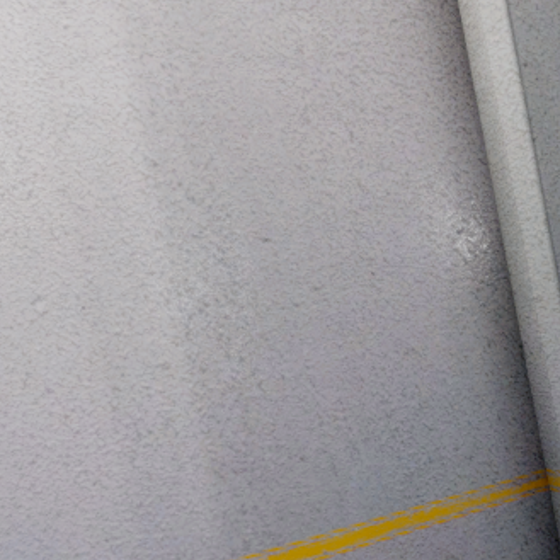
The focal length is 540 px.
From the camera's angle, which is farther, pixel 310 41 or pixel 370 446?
pixel 310 41

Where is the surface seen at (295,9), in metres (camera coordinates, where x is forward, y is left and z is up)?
(2.79, -0.09, 1.20)

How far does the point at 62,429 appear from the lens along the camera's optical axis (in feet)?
6.94

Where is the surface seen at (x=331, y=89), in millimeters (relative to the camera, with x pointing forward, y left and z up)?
(2743, -250, 850)

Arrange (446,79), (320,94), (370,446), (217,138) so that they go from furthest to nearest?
(446,79) → (320,94) → (217,138) → (370,446)

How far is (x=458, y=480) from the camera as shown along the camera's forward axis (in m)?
2.45

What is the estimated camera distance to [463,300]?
2.67 meters

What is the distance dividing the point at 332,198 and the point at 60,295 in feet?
4.11

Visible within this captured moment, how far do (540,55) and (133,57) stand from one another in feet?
6.18

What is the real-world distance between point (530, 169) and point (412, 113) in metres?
0.63

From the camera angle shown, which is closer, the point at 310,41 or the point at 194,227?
the point at 194,227

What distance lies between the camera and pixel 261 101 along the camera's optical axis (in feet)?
8.66

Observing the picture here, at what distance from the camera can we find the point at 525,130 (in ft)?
8.88

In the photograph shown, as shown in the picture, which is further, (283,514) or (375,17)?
(375,17)

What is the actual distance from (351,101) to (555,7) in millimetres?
1128

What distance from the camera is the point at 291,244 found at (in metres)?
2.52

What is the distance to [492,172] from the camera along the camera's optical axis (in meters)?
2.85

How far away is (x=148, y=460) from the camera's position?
7.08 ft

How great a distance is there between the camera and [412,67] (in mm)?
2882

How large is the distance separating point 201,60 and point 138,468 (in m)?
1.76

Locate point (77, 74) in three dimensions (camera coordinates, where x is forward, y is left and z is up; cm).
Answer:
(246, 80, 79)

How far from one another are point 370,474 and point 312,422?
1.20 ft

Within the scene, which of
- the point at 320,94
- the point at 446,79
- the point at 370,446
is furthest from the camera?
the point at 446,79
